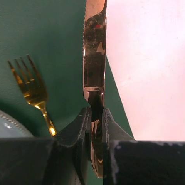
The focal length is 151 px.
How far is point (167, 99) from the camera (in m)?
0.250
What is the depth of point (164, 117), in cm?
25.5
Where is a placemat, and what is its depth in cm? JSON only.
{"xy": [37, 38], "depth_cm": 15.3}
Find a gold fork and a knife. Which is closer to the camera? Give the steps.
Gold fork: at (31, 83), depth ≈ 15.7 cm
Knife: at (94, 58), depth ≈ 12.5 cm
Compare the depths: 12.5 < 15.7
Closer: knife
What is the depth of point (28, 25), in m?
0.148
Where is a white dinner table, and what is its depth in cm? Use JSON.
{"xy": [164, 77], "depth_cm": 23.8}
